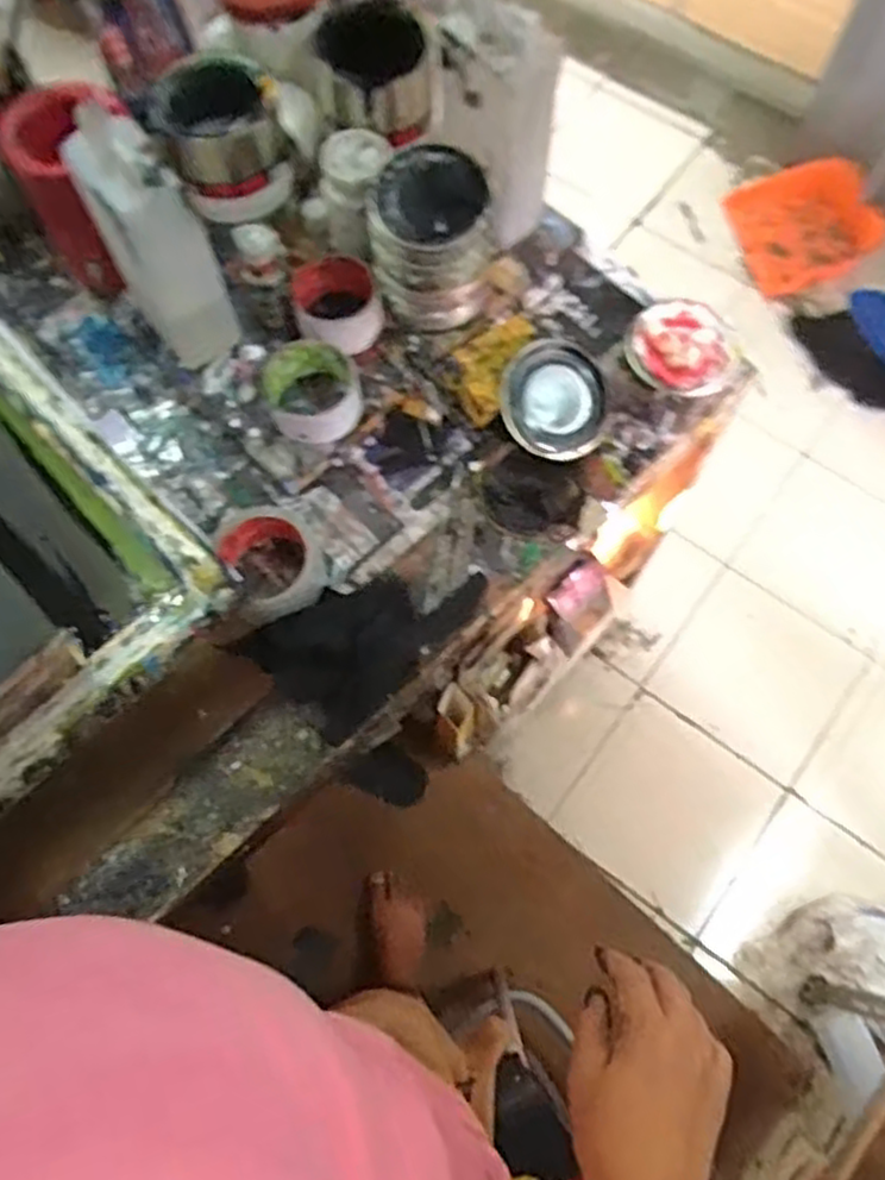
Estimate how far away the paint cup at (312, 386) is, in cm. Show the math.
Opposite edges: (312, 340), (312, 446)
True size ≈ 9.7 cm
Size in the image = 446 - 340 = 106 px
Focal length ≈ 850 px
Depth = focal length × true size / size in the image = 850 × 9.7 / 106 = 77.8 cm
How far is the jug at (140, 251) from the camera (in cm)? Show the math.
Opposite edges: (85, 103), (214, 362)
True size ≈ 24.6 cm
Size in the image = √((214 - 85)² + (362 - 103)²) = 289 px
Depth = focal length × true size / size in the image = 850 × 24.6 / 289 = 72.4 cm
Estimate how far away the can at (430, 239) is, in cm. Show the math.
Opposite edges: (423, 144), (437, 333)
True size ≈ 16.8 cm
Size in the image = √((437 - 423)² + (333 - 144)²) = 190 px
Depth = focal length × true size / size in the image = 850 × 16.8 / 190 = 75.2 cm
